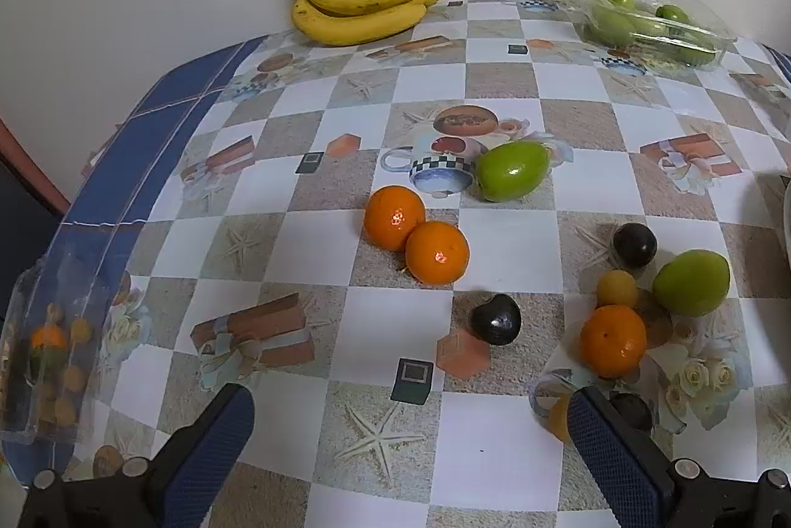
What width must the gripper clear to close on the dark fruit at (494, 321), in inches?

1.0 in

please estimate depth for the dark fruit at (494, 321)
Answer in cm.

18.6 cm

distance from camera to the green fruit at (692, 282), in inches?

6.4 in

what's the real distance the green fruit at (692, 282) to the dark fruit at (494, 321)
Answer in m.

0.115 m

